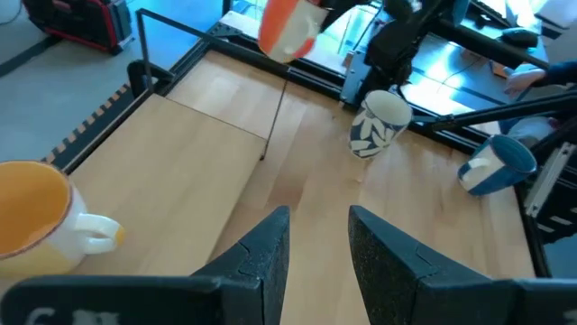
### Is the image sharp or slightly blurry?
Slightly blurry

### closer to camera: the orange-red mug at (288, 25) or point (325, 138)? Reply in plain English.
That would be the orange-red mug at (288, 25).

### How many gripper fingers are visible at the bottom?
Two gripper fingers are visible.

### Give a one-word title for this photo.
Mugs

